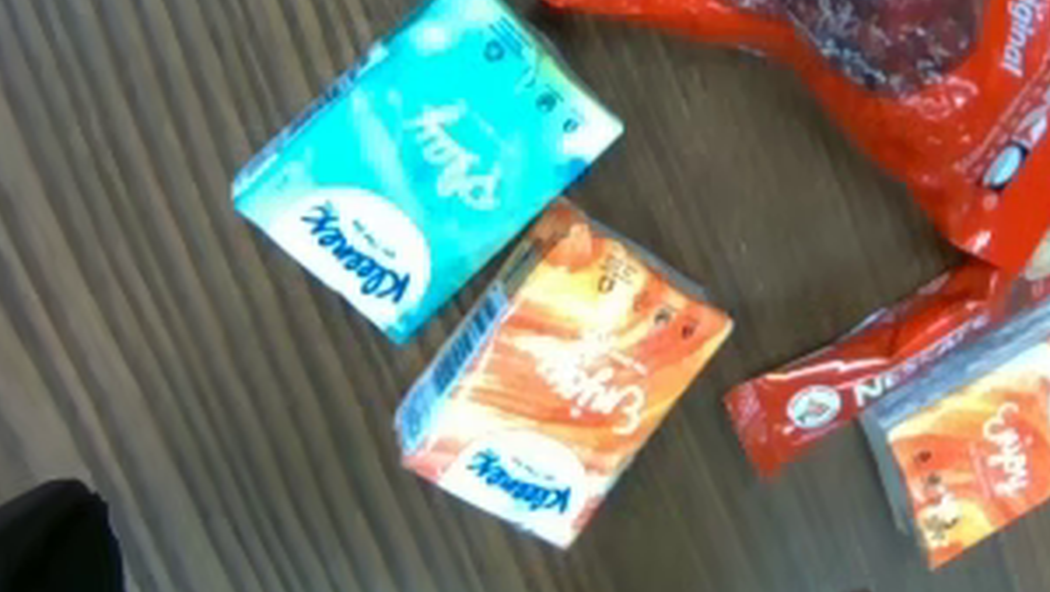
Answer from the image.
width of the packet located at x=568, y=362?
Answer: ~7.4 centimetres
